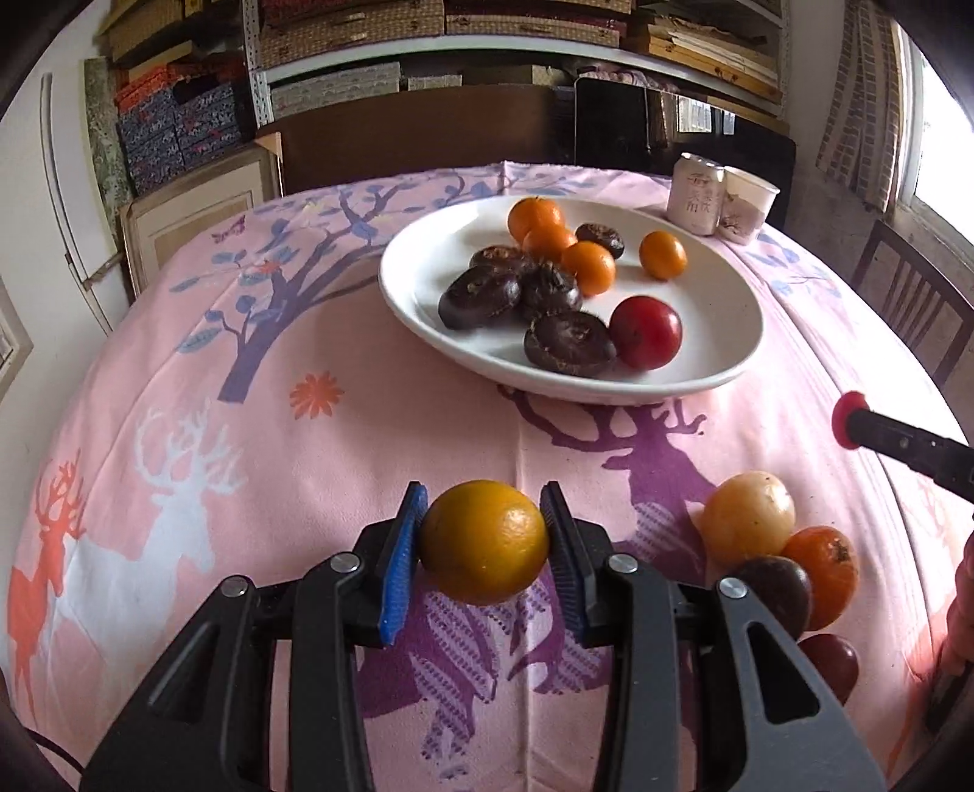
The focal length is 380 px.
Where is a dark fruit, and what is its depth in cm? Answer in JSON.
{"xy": [573, 342], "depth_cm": 17.1}
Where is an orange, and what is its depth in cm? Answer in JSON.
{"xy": [481, 540], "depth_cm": 8.9}
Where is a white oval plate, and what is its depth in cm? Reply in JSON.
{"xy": [718, 309], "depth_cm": 22.3}
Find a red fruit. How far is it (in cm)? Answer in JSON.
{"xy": [644, 325], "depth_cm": 16.5}
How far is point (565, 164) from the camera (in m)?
0.970
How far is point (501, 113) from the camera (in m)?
0.850
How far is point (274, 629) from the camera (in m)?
0.061
